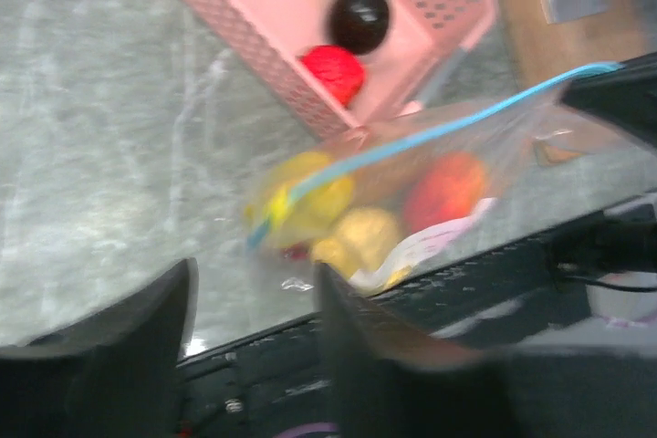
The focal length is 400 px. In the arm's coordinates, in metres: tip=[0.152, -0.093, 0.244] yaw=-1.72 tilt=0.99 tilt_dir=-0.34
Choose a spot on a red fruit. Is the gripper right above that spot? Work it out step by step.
Red fruit: pixel (333, 64)
Where the gripper would land: (196, 258)
Error right in the image ≈ 0.109 m
Error up in the image ≈ 0.174 m
Image right, in the arm's axes = (cos(yaw), sin(yaw)) = (cos(-1.72), sin(-1.72)) = (-0.149, -0.989)
Image up, in the arm's axes = (-sin(yaw), cos(yaw)) = (0.989, -0.149)
Move = error right × image right + error up × image up = 0.109 × (-0.149, -0.989) + 0.174 × (0.989, -0.149) = (0.156, -0.134) m
Target = tip + move = (0.152, -0.093) + (0.156, -0.134) = (0.308, -0.227) m
Length of the move = √(0.156² + (-0.134)²) = 0.206 m
Lined up (within 0.02 m)? 0.206 ≥ 0.02, so no
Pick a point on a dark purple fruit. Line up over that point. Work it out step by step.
Dark purple fruit: pixel (359, 17)
Where the gripper would land: (196, 258)
Error right in the image ≈ 0.140 m
Error up in the image ≈ 0.229 m
Image right, in the arm's axes = (cos(yaw), sin(yaw)) = (cos(-1.72), sin(-1.72)) = (-0.149, -0.989)
Image up, in the arm's axes = (-sin(yaw), cos(yaw)) = (0.989, -0.149)
Move = error right × image right + error up × image up = 0.140 × (-0.149, -0.989) + 0.229 × (0.989, -0.149) = (0.206, -0.173) m
Target = tip + move = (0.152, -0.093) + (0.206, -0.173) = (0.358, -0.266) m
Length of the move = √(0.206² + (-0.173)²) = 0.269 m
Lined up before moving (within 0.02 m)? 0.269 ≥ 0.02, so no
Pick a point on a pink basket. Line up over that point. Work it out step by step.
Pink basket: pixel (268, 36)
Where the gripper would land: (196, 258)
Error right in the image ≈ 0.044 m
Error up in the image ≈ 0.179 m
Image right, in the arm's axes = (cos(yaw), sin(yaw)) = (cos(-1.72), sin(-1.72)) = (-0.149, -0.989)
Image up, in the arm's axes = (-sin(yaw), cos(yaw)) = (0.989, -0.149)
Move = error right × image right + error up × image up = 0.044 × (-0.149, -0.989) + 0.179 × (0.989, -0.149) = (0.170, -0.070) m
Target = tip + move = (0.152, -0.093) + (0.170, -0.070) = (0.322, -0.163) m
Length of the move = √(0.170² + (-0.070)²) = 0.184 m
Lined up before moving (within 0.02 m)? 0.184 ≥ 0.02, so no
